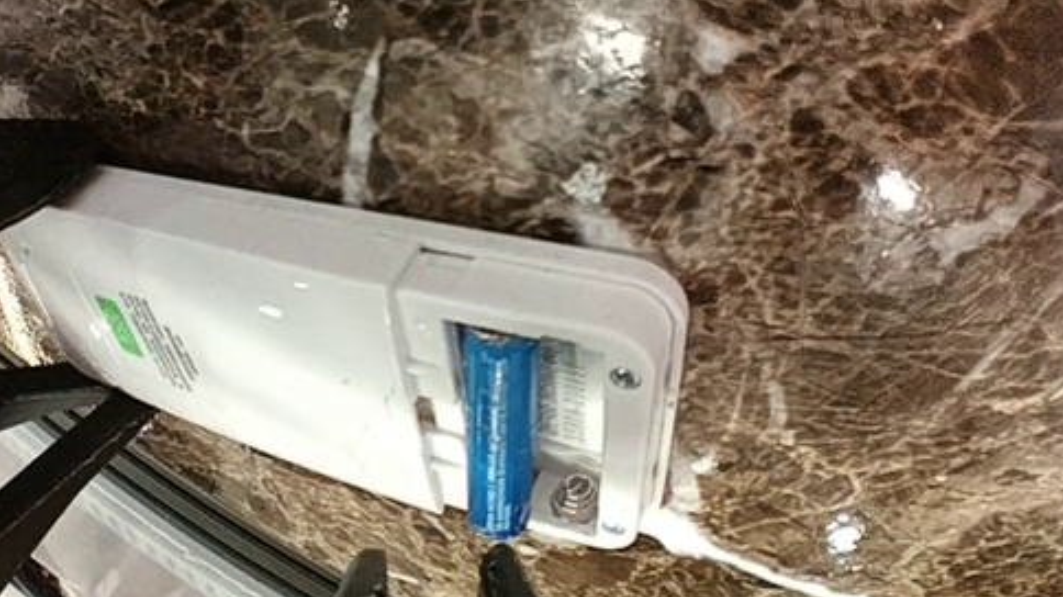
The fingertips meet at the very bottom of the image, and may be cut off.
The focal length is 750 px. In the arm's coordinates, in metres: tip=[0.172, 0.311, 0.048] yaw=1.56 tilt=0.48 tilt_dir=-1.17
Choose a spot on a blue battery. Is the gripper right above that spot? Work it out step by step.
Blue battery: at (497, 431)
Spot straight below the gripper: (487, 478)
Gap right in the image ≈ 0.000 m
Gap up in the image ≈ 0.011 m
Image right, in the arm's axes = (cos(yaw), sin(yaw)) = (cos(1.56), sin(1.56)) = (0.011, 1.000)
Image up, in the arm's axes = (-sin(yaw), cos(yaw)) = (-1.000, 0.011)
Move = gap right · image right + gap up · image up = 0.000 · (0.011, 1.000) + 0.011 · (-1.000, 0.011) = (-0.011, 0.000) m
New position = tip + move = (0.172, 0.311) + (-0.011, 0.000) = (0.161, 0.311) m
Length of the move = √((-0.011)² + 0.000²) = 0.011 m
Lined up (within 0.02 m)? 0.011 < 0.02, so yes
